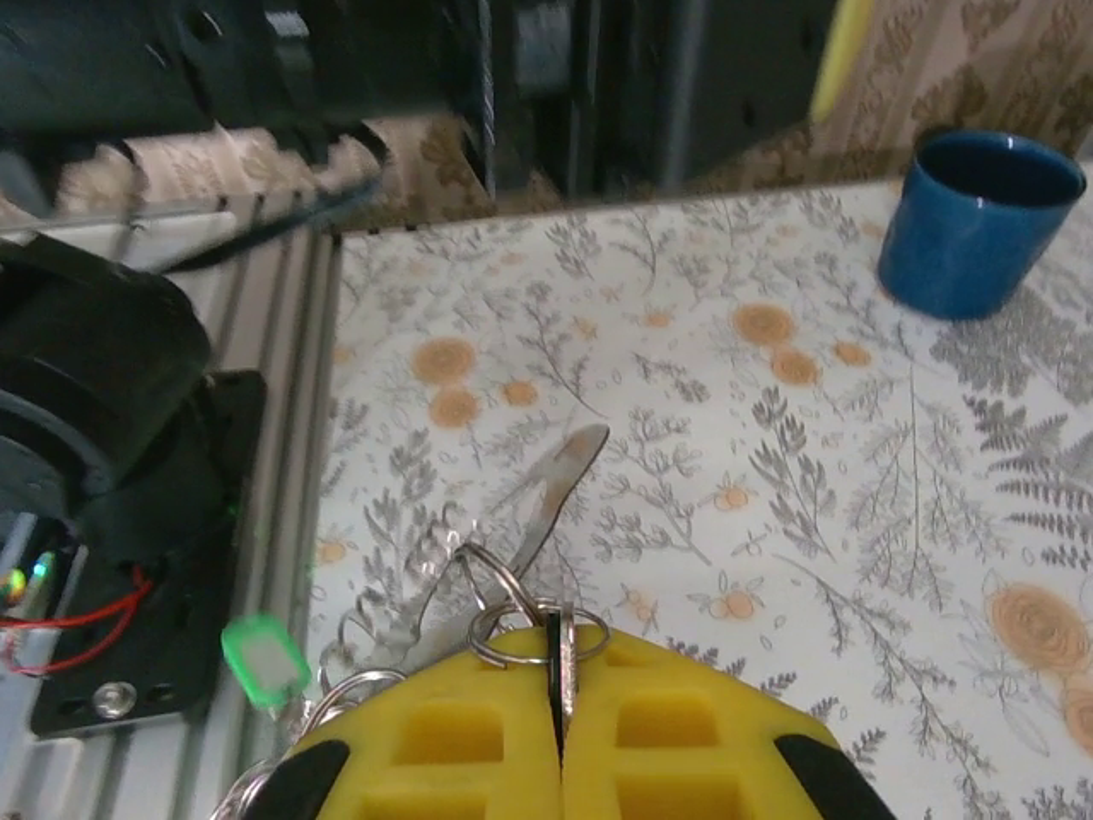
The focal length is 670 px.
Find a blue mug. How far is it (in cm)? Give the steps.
Pixel: (974, 222)
Opposite edges: (928, 315), (1017, 137)
Size in pixels = sqrt((1017 - 928)^2 + (315 - 137)^2) = 199 px
True size: about 11.6 cm
Depth = focal length * true size / size in pixels = 670 * 11.6 / 199 = 39.1 cm
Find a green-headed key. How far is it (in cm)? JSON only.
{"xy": [262, 658], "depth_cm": 28.6}
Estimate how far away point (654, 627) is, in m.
0.296
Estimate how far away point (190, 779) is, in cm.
26.0
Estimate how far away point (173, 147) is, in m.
0.505
